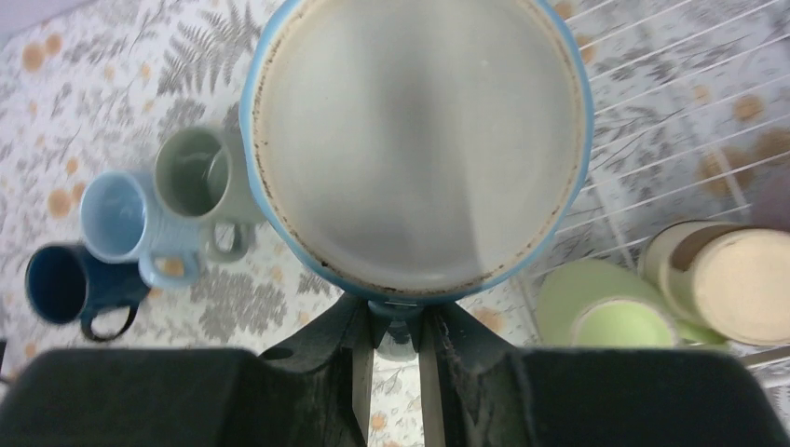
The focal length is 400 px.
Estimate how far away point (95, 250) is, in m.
0.41
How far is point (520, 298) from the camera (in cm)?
37.8
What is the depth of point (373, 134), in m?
0.09
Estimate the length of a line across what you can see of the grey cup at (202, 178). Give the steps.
Real size ≈ 13.2 cm
Opposite edges: (187, 127), (227, 261)
Size in the image = √((227 − 187)² + (261 − 127)²) = 140 px
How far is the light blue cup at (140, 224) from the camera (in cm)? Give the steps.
Real size ≈ 10.1 cm
Opposite edges: (140, 172), (140, 273)
Size in the image = 273 − 172 = 101 px
Depth = focal length × real size ÷ size in the image = 400 × 10.1 ÷ 101 = 40.0 cm
